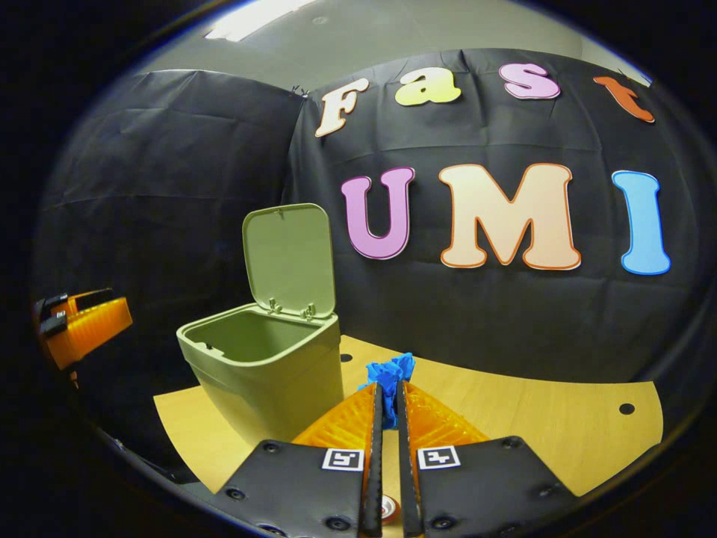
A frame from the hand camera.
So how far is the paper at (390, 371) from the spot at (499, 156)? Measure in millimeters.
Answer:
About 626 mm apart.
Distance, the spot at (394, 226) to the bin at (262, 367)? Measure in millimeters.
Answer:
They're about 564 mm apart.
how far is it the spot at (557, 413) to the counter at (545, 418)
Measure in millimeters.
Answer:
36 mm or so.
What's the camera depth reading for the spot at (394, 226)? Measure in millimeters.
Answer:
673 mm.
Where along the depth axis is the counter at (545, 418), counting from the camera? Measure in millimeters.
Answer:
The counter at (545, 418) sits about 281 mm away.
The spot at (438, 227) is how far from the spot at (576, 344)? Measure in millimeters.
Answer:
About 513 mm apart.
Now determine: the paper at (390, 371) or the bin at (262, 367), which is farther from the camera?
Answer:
That's the bin.
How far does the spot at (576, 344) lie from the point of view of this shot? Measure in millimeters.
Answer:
The depth is 367 mm.
